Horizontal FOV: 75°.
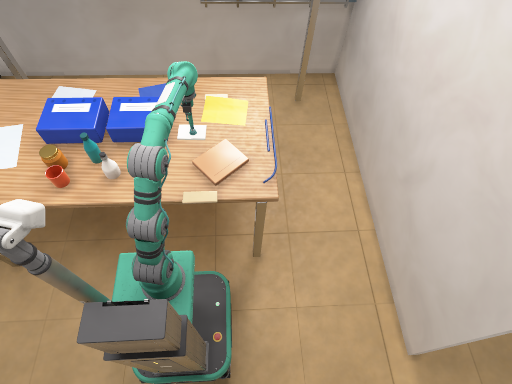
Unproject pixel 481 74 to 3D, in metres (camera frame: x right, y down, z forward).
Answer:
(0.883, -0.460, 1.316)

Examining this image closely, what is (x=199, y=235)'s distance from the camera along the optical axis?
2.307 metres

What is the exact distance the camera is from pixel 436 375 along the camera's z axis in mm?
1911

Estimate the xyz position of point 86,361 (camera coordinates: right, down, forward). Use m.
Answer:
(-0.952, 0.952, 1.888)

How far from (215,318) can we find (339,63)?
245.0cm

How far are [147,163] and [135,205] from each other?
0.148m

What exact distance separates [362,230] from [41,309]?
2116mm

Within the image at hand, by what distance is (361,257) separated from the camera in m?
2.264

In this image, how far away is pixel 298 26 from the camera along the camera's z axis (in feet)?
9.170

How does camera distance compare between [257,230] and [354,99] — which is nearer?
[257,230]

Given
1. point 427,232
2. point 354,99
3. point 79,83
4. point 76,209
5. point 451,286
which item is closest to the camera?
point 451,286

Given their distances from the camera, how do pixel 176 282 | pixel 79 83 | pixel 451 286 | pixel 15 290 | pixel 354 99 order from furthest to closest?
1. pixel 354 99
2. pixel 15 290
3. pixel 79 83
4. pixel 451 286
5. pixel 176 282

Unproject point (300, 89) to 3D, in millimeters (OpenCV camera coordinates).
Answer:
(383, -881, 2891)

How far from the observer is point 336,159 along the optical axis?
268.7 centimetres

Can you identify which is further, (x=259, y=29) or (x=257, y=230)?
(x=259, y=29)

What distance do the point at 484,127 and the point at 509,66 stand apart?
0.228m

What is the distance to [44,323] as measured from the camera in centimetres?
198.3

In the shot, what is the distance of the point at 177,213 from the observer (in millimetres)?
2389

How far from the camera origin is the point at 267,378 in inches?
73.81

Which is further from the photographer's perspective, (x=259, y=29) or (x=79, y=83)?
(x=259, y=29)

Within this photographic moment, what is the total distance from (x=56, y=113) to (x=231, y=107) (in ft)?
2.888

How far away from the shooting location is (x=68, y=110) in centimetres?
167.7

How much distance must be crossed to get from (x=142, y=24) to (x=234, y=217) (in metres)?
1.738
